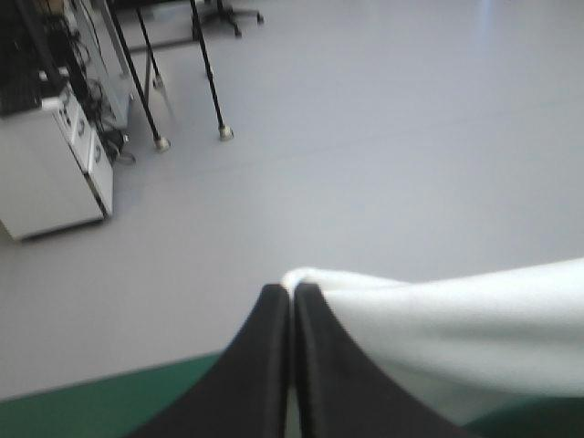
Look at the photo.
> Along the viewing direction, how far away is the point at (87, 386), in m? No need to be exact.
Around 0.52 metres
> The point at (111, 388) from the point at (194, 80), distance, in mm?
Around 2899 millimetres
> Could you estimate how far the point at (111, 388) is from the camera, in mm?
Around 517 millimetres
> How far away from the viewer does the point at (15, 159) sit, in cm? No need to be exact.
Around 176 centimetres
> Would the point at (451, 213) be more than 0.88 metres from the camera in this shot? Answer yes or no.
Yes
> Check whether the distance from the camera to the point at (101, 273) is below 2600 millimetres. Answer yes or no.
Yes
